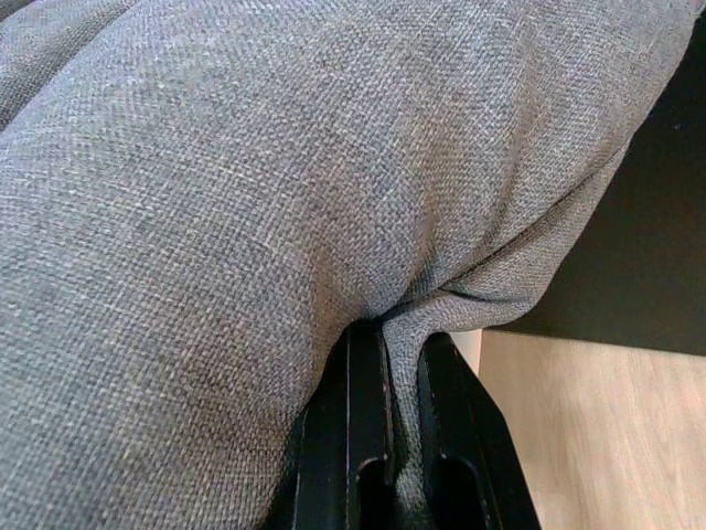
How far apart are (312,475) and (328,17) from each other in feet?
0.223

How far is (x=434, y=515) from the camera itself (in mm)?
68

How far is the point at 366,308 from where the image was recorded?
0.269 ft

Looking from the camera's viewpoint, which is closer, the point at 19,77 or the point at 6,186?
the point at 6,186

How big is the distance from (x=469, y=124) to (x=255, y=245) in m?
0.041

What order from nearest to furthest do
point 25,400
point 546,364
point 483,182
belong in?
point 25,400 → point 483,182 → point 546,364

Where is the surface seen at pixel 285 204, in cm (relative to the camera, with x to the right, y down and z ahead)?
(-0.9, -0.8, 6.2)

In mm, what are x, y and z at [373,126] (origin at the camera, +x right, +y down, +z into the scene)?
(3, -20, 66)

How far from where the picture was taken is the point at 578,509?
0.550 m

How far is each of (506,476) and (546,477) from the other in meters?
0.612

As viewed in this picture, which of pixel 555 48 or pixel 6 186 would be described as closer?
pixel 6 186

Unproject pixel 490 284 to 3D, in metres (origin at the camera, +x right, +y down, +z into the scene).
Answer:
(0.029, 0.005, 0.096)

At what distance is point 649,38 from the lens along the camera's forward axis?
9.9 cm

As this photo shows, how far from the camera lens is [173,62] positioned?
66 millimetres

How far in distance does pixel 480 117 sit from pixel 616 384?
2.300ft

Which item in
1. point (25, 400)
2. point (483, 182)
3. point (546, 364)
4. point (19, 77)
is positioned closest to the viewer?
point (25, 400)

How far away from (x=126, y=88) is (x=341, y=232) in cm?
3.8

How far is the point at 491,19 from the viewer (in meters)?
0.078

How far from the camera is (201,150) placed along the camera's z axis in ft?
0.201

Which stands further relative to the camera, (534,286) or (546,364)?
(546,364)

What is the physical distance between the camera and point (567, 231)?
0.101 metres

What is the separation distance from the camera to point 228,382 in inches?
2.40

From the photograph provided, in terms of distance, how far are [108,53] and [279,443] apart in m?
0.066
